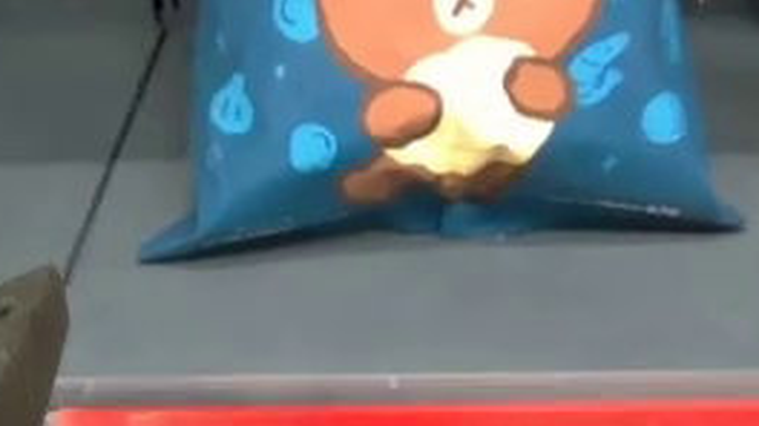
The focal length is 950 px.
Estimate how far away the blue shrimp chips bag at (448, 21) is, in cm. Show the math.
Actual size ≈ 14.9 cm
Opposite edges: (199, 35), (676, 10)
Size in the image = √((676 − 199)² + (35 − 10)²) = 478 px
Distance from the camera = focal length × actual size / size in the image = 950 × 14.9 / 478 = 29.6 cm
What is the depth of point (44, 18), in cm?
47.7
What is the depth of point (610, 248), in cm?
32.2
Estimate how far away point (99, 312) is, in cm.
29.5
